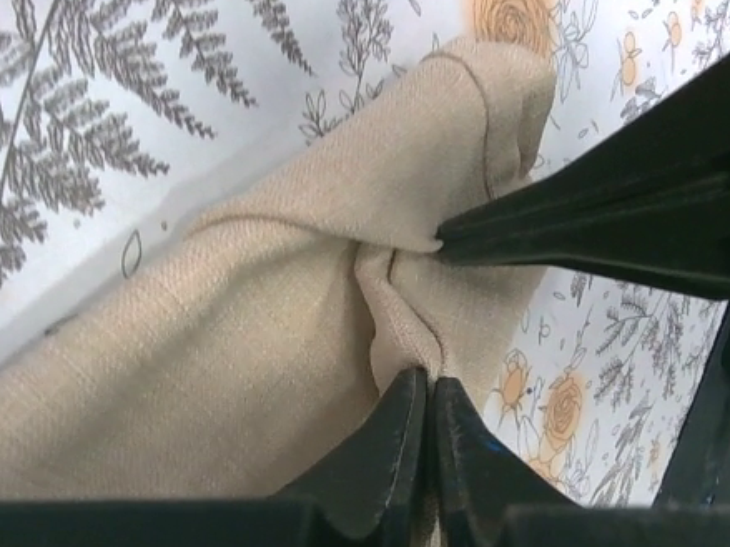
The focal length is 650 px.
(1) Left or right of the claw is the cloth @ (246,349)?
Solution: Left, judging by the image.
